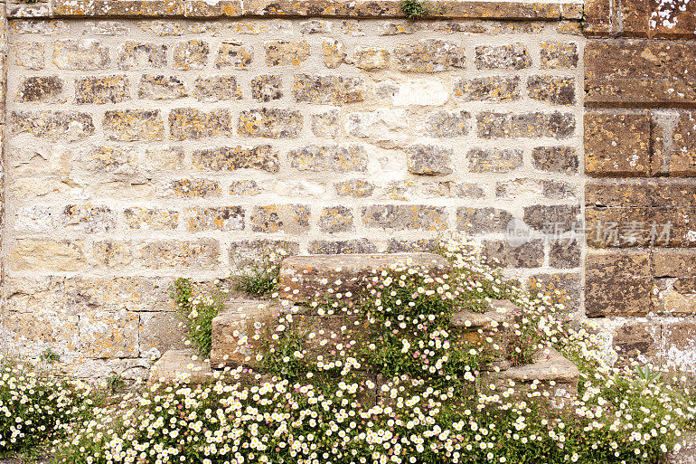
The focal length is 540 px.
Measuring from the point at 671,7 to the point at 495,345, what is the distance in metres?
2.44

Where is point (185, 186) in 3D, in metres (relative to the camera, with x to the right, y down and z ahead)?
(-1.00, -0.28, 3.30)

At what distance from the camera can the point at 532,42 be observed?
3375mm

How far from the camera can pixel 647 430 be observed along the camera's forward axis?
2.57 m

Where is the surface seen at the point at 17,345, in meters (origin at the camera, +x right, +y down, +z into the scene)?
(-2.02, 0.69, 3.25)

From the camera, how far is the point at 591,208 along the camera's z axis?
3.39 metres

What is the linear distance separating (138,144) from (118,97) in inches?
12.3

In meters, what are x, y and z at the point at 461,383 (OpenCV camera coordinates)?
(0.54, 0.72, 2.54)

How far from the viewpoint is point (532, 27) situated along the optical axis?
3375 millimetres

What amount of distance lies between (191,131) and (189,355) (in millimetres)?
1348

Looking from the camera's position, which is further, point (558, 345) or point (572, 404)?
point (558, 345)

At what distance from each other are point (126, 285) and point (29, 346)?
686 millimetres

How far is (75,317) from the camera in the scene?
329cm

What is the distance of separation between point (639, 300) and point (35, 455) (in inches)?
142

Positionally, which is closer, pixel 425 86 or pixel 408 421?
pixel 408 421

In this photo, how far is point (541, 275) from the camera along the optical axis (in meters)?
3.40

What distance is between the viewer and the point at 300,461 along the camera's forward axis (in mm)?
2384

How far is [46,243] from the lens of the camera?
10.8 ft

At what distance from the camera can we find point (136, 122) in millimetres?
3295

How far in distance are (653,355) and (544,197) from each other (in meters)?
1.22
